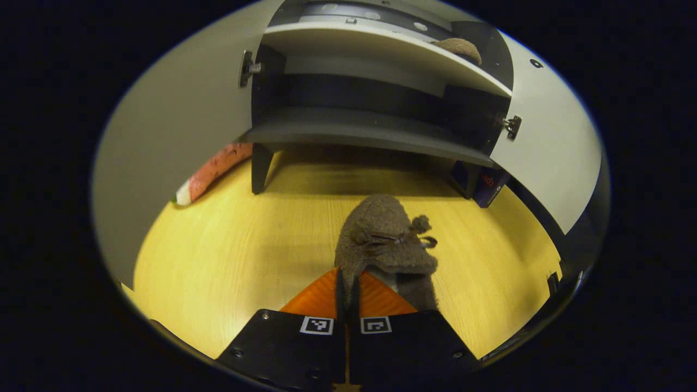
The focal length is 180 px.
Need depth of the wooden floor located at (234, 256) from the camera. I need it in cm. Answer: ~17.1cm
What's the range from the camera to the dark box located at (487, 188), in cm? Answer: ~30.6cm
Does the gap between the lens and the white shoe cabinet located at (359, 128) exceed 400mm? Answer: nope
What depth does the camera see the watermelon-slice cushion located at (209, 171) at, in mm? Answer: ~235mm
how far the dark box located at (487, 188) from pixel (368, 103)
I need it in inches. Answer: ~16.1in
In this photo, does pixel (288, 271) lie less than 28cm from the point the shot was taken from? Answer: yep
